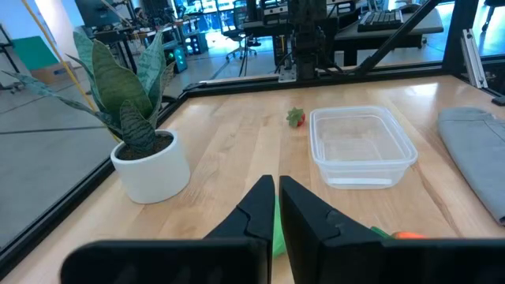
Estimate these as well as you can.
How far is it from the fingertips to the grey cloth located at (470, 129)? Give it in centimeters. Digits only. 43.0
